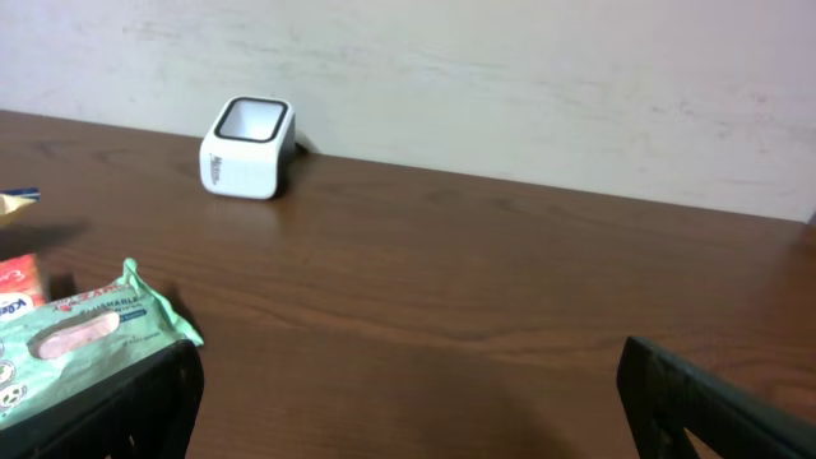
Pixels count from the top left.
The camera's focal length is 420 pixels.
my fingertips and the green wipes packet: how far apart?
Distance is 25.0 cm.
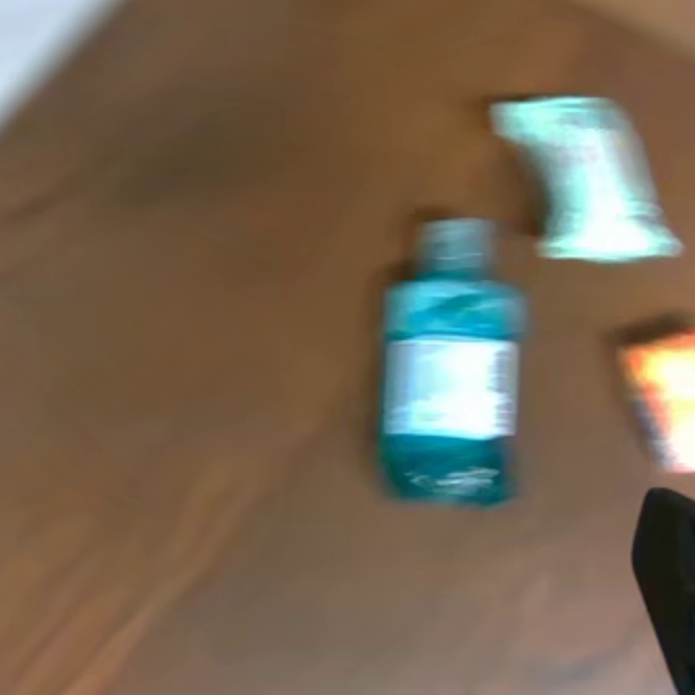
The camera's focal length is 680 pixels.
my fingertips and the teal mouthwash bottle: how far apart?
Distance is 35.5 cm.
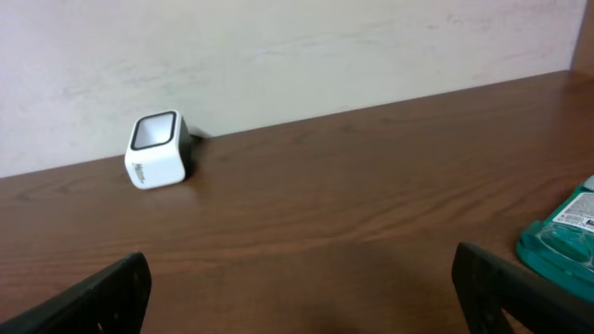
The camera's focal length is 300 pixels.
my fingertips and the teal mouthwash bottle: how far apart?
Distance is 26.0 cm.
